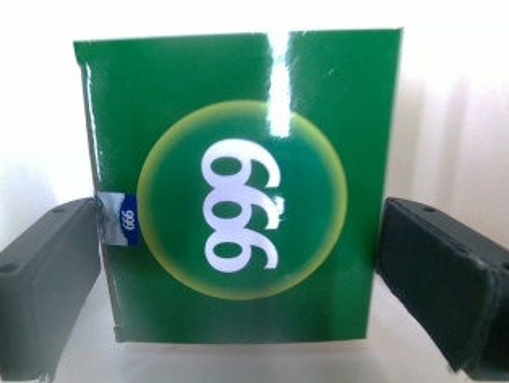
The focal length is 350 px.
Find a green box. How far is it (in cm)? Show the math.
Location: (239, 119)
Endpoints: (237, 35), (245, 341)
Span in the image = sqrt((245 - 237)^2 + (341 - 35)^2) = 306 px
Real span: about 7.4 cm
Distance from the camera = focal length * real span / span in the image = 350 * 7.4 / 306 = 8.5 cm
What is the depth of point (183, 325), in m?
0.09
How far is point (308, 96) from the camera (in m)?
0.07
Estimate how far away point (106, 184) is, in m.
0.08
